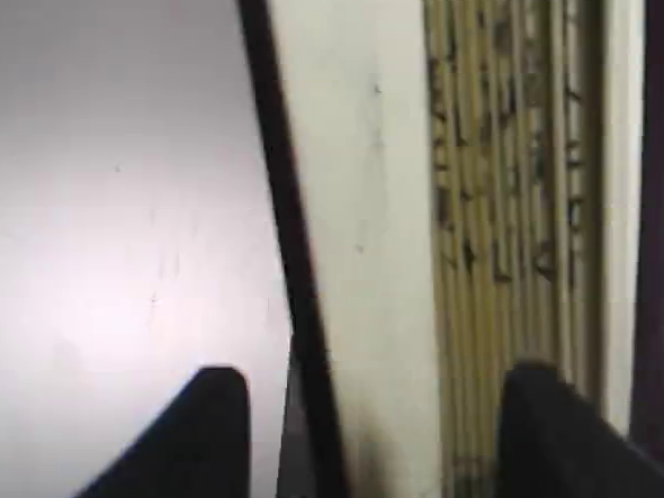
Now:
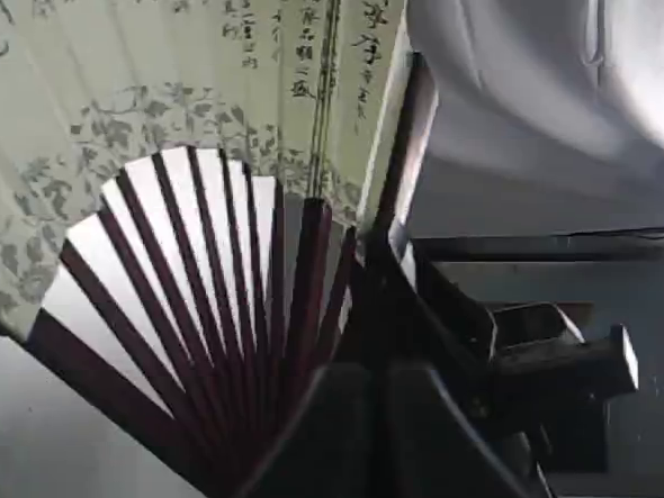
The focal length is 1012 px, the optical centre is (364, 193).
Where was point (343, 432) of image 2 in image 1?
on the gripper
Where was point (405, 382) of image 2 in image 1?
on the gripper
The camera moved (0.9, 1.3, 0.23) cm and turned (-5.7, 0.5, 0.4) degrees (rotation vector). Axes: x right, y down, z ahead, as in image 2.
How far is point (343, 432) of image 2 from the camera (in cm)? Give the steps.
Same point in image 1: it moves with the camera, so can't triangulate
Depth by eye ≈ 9.7 cm
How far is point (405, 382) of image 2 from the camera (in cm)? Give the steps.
Same point in image 1: it moves with the camera, so can't triangulate
Depth by eye ≈ 11.0 cm
